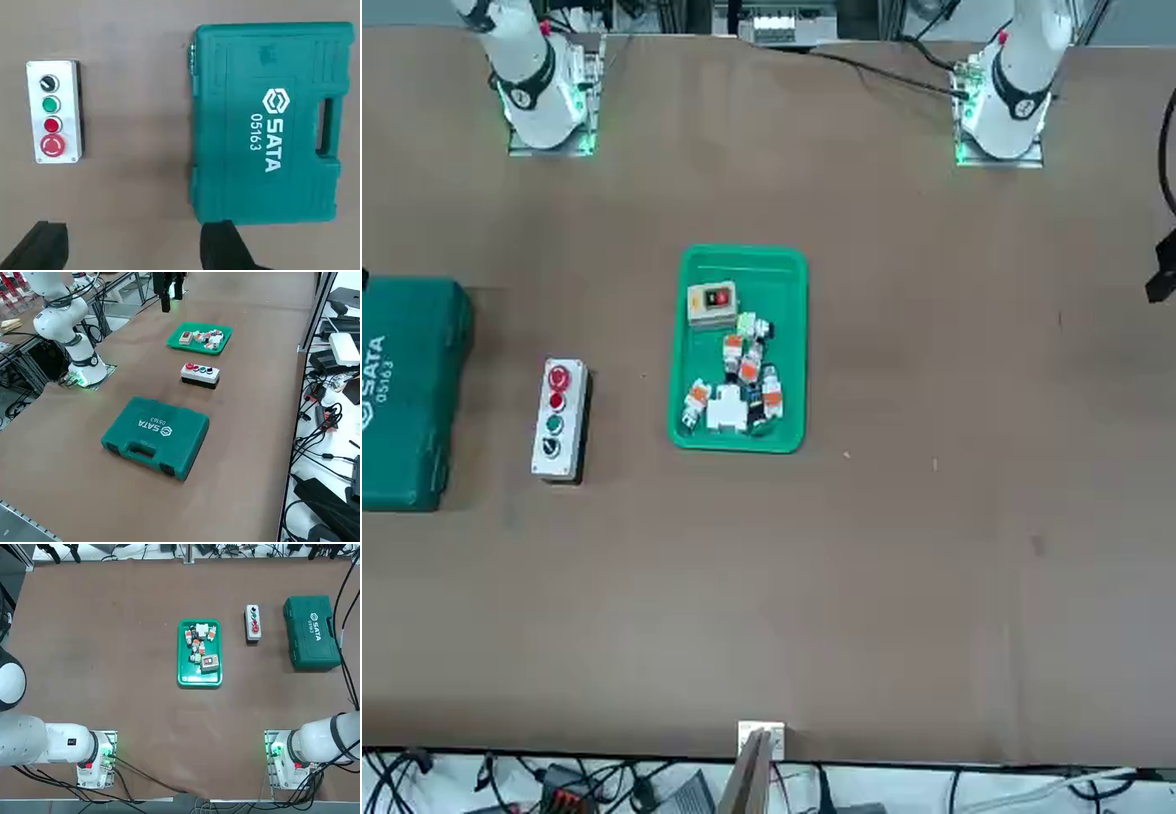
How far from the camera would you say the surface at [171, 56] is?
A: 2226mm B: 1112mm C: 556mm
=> C
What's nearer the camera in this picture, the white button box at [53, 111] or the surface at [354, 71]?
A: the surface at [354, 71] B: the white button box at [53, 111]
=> B
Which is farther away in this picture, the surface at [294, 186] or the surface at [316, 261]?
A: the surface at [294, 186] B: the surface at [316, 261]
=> B
